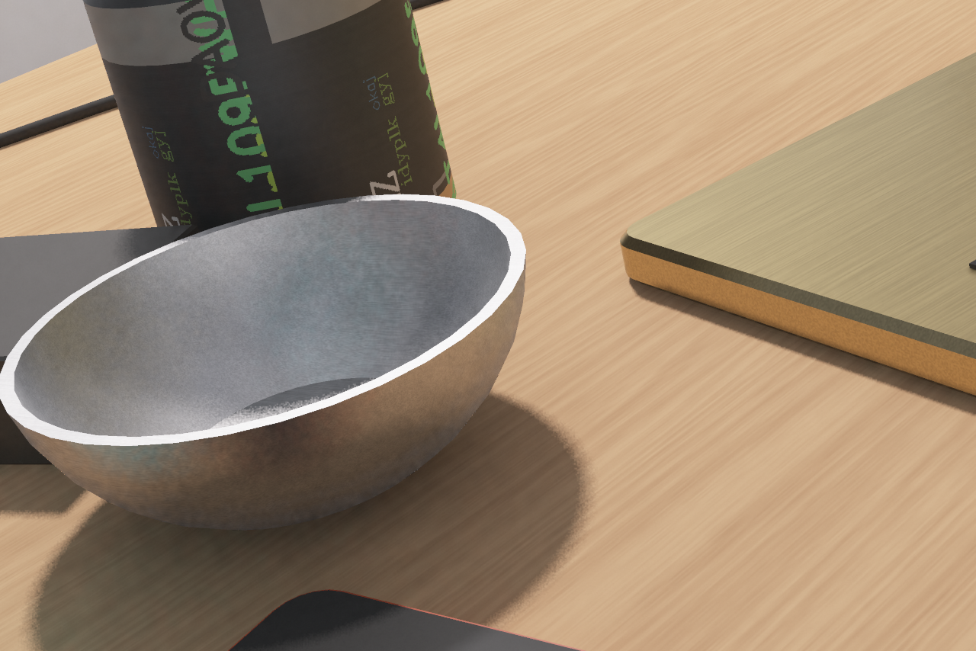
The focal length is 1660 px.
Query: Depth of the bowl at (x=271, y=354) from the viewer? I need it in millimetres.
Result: Approximately 374 millimeters.
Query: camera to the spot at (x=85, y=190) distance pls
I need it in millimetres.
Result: Approximately 549 millimeters.
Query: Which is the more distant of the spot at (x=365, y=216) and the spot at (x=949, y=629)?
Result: The spot at (x=365, y=216).
